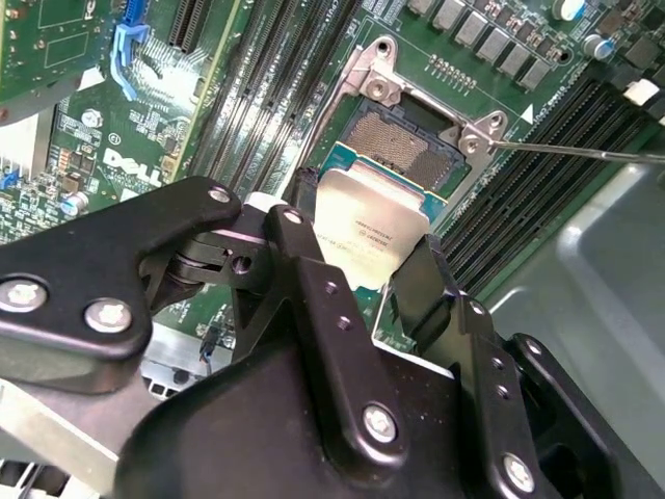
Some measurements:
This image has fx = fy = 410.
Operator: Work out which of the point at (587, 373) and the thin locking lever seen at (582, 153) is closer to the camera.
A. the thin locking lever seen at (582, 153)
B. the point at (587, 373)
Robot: A. the thin locking lever seen at (582, 153)
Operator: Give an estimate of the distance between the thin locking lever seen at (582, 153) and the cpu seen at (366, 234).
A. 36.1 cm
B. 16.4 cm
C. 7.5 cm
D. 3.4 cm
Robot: C. 7.5 cm
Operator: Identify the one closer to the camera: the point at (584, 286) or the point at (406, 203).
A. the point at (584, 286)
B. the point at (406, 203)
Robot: B. the point at (406, 203)
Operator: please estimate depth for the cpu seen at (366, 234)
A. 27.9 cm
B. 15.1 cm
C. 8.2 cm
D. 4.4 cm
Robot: B. 15.1 cm
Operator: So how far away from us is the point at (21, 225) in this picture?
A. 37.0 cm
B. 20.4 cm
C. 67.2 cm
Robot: B. 20.4 cm
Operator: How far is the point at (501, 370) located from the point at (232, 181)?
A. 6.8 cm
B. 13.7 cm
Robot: B. 13.7 cm
